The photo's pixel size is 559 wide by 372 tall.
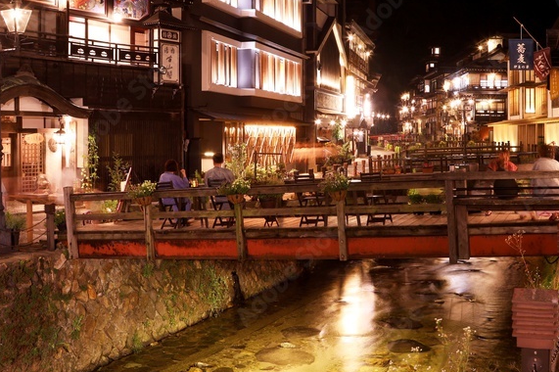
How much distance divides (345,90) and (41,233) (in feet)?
129

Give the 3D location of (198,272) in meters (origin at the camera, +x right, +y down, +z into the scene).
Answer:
(-2.09, 2.24, 16.83)

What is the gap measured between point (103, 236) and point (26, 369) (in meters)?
3.01

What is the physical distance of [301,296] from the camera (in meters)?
18.8

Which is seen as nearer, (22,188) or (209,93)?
(22,188)

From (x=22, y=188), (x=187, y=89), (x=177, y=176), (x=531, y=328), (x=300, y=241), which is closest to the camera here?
(x=531, y=328)

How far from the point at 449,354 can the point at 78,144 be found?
16.9 m

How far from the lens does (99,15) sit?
81.0 ft

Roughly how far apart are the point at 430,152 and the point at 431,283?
66.5 feet

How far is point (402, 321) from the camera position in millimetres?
15295

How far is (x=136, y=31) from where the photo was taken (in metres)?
27.1

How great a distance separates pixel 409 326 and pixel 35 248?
8686 millimetres

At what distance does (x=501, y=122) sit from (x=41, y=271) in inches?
2289

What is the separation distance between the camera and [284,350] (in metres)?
14.0

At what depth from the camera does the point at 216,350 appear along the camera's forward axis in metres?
14.4

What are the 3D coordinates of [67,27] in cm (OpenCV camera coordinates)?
(-784, -590, 2370)

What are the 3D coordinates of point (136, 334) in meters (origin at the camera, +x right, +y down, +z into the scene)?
(-3.19, 3.32, 14.78)

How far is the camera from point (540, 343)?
14.9ft

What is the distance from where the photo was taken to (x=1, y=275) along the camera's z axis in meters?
12.5

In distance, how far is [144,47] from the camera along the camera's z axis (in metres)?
26.2

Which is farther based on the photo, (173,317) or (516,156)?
(516,156)

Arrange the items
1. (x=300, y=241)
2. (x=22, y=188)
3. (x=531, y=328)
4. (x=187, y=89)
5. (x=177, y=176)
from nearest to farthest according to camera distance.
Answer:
(x=531, y=328) → (x=300, y=241) → (x=177, y=176) → (x=22, y=188) → (x=187, y=89)

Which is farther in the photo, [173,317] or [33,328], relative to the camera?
[173,317]
